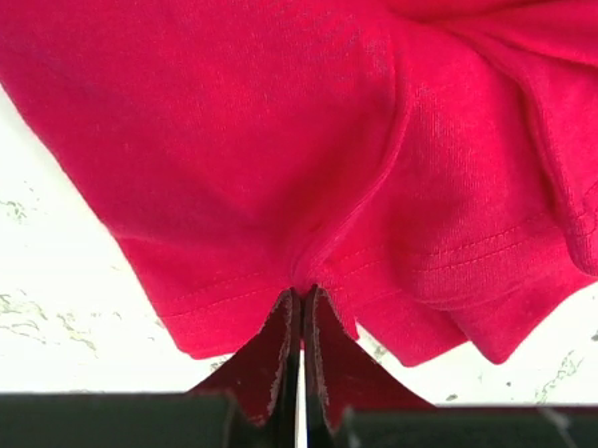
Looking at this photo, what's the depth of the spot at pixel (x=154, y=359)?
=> I'd say 20.9 cm.
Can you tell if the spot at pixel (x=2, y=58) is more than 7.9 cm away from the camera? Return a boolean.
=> True
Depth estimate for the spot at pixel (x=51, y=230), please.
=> About 17.2 cm.
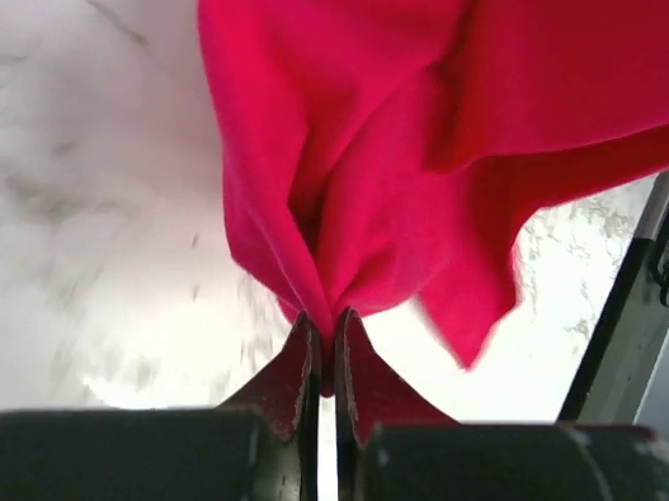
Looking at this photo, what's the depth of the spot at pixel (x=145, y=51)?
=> I'd say 19.5 cm.
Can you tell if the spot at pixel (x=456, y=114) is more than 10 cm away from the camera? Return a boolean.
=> True
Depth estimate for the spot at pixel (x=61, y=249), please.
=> About 18.6 cm.
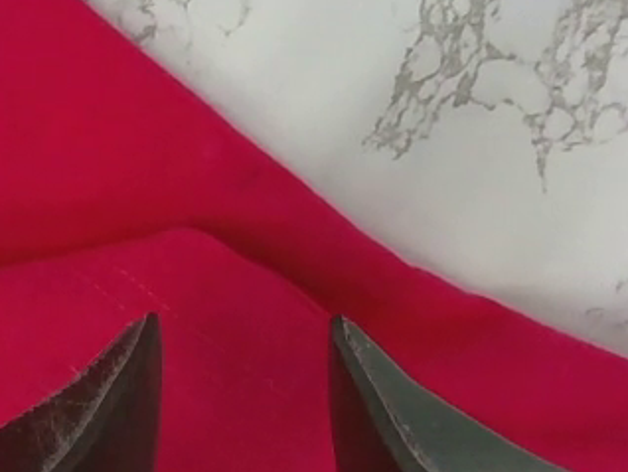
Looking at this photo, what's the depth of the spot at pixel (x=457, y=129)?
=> I'd say 21.5 cm.
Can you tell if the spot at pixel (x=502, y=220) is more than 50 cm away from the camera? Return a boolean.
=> False
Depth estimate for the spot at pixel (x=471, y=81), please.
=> About 21.3 cm.
